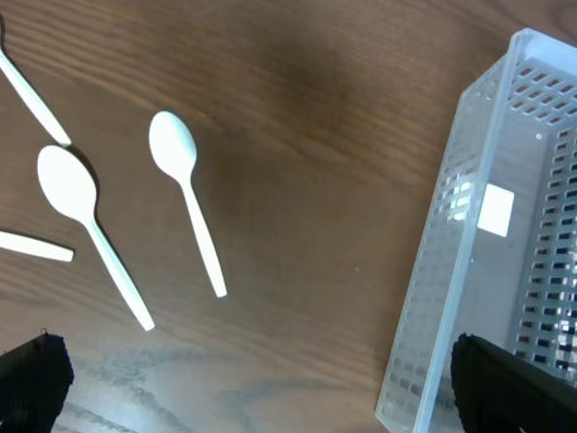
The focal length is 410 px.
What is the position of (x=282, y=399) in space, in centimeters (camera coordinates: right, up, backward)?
(-0.6, -15.1, -33.9)

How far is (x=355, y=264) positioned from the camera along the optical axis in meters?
0.370

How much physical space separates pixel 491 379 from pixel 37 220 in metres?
0.341

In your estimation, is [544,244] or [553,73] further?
[544,244]

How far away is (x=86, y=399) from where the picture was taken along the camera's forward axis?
307 mm

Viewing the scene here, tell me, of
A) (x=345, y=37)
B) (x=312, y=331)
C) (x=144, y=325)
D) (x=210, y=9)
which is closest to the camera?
(x=144, y=325)

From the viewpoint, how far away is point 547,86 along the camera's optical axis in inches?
14.81

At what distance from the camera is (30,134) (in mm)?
327

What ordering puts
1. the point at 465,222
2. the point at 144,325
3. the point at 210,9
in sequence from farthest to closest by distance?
the point at 210,9
the point at 144,325
the point at 465,222

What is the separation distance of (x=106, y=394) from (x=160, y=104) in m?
0.245

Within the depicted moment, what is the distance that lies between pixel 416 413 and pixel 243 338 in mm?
139

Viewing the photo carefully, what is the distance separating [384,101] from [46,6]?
0.322 meters

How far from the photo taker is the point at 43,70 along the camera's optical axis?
33.7 centimetres

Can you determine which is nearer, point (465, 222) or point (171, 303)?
point (465, 222)

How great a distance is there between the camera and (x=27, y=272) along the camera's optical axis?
31.1 cm

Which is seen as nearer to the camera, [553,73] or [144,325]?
[144,325]

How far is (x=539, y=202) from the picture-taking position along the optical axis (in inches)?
16.16

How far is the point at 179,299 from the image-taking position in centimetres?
33.3

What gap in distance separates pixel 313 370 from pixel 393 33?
33.0cm

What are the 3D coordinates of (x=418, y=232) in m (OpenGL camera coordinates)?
(0.118, -0.015, -0.387)

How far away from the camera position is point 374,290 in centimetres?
37.0

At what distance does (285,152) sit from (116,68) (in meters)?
0.168

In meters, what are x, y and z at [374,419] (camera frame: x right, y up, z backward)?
(0.072, -0.172, -0.353)
